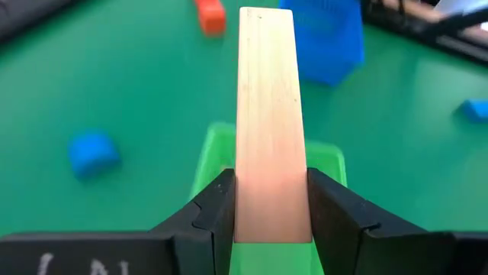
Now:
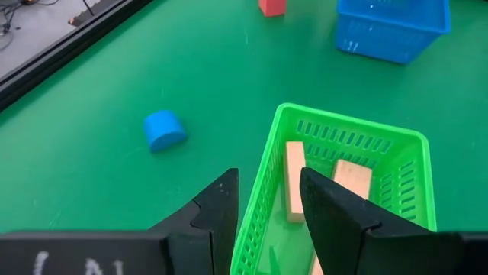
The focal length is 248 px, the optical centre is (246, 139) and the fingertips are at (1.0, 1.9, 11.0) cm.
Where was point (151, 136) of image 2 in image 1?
[77, 160]
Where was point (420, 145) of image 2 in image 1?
[338, 161]
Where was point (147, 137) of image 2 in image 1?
[72, 161]
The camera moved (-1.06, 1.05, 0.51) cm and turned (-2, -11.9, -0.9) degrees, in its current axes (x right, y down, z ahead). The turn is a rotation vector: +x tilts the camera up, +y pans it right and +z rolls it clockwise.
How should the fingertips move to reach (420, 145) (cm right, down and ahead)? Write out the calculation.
In image 1: (338, 161)
Lens distortion: small, but the parallax is too slight for a reliable depth
Estimated depth: about 18.1 cm
Right of the camera: about 12.9 cm
Down from the camera: about 0.5 cm
From the fingertips = (right, down, depth) - fingertips = (12.9, 0.5, 18.1) - (1.0, 1.9, 11.0) = (11.9, -1.4, 7.1) cm
Would closing now pinch that exact spot? no
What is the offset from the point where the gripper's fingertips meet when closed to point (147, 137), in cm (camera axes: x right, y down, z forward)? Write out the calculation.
In image 1: (72, 161)
Lens distortion: small
Corrected for the turn = (72, 161) rotated by (2, 11.9, 0.9) degrees = (140, 148)
Parallax in y = 148 - 137 = 11 px
Pixels from centre = 148 - 139 = 9 px
Depth = (focal length * move down - pixels from centre * move ahead) / parallax = (248 * 1.05 - 9 * 0.51) / 11 = (260.4 - 4.59) / 11 = 255.81 / 11 = 23.3 cm
Right of the camera = (x - centre x) * depth / focal length = (147 - 246) * 23.3 / 248 = -9.3 cm
Down from the camera = (y - centre y) * depth / focal length = (137 - 139) * 23.3 / 248 = -0.2 cm
From the fingertips = (right, down, depth) - fingertips = (-9.3, -0.2, 23.3) - (1.0, 1.9, 11.0) = (-10.3, -2.1, 12.3) cm
Would closing now pinch that exact spot? no
